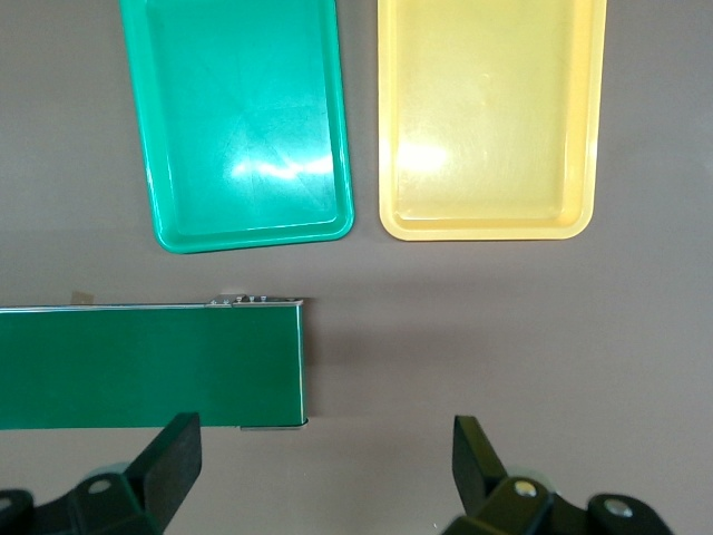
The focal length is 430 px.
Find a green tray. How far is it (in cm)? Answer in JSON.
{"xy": [236, 78], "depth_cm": 53.7}
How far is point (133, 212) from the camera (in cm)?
56.2
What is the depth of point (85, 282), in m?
0.58
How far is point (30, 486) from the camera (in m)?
0.62
